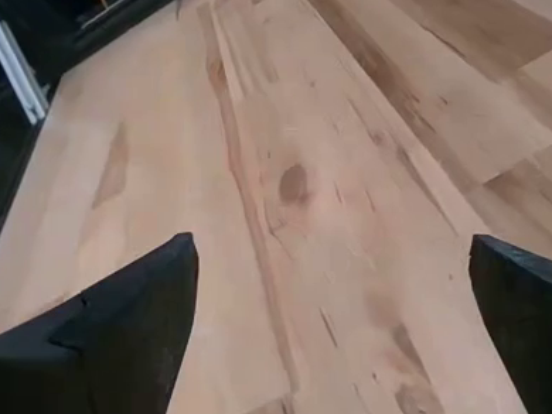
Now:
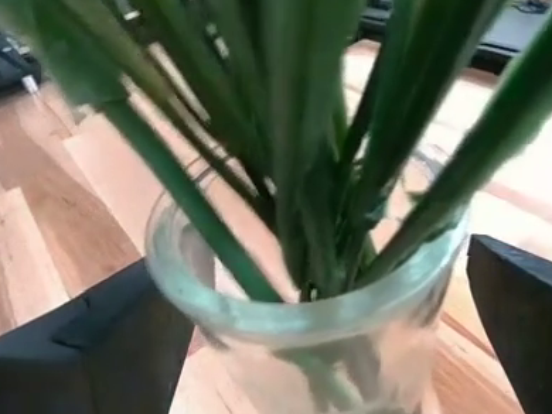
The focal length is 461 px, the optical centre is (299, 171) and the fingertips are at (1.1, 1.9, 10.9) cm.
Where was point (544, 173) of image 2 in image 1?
out of view
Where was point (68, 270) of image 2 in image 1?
[413, 8]
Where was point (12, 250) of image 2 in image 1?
[357, 6]
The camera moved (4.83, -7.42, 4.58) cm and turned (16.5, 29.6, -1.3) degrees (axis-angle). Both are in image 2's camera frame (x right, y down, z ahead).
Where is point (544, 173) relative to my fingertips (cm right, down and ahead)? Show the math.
Same point in image 1: out of view, so can't triangulate
Depth by eye: about 28.1 cm
Right of the camera: about 15.1 cm
Down from the camera: about 0.1 cm
Offset = (right, down, depth) - fingertips = (15.1, 0.1, 28.1) - (1.1, 1.9, 10.9) = (14.0, -1.8, 17.2) cm
Would the fingertips close on that exact spot? no
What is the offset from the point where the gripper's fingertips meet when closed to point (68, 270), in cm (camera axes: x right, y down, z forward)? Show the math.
Same point in image 1: (413, 8)
Lens distortion: small
Corrected for the turn = (413, 8) rotated by (-16.5, -29.6, 1.3) degrees = (170, 149)
Shift in y = 149 - 270 = -121 px
Pixels from centre = 149 - 171 = -22 px
Depth = (focal length * move down - pixels from centre * move ahead) / shift = (461 * (-7.42) - (-22) * 4.58) / (-121) = (-3420.62 - (-100.76)) / (-121) = -3319.86 / (-121) = 27.4 cm
Right of the camera = (x - centre x) * depth / focal length = (68 - 299) * 27.4 / 461 = -13.7 cm
Down from the camera = (y - centre y) * depth / focal length = (270 - 171) * 27.4 / 461 = 5.9 cm
Offset = (right, down, depth) - fingertips = (-13.7, 5.9, 27.4) - (1.1, 1.9, 10.9) = (-14.8, 4.0, 16.5) cm
Would the fingertips close on that exact spot? no
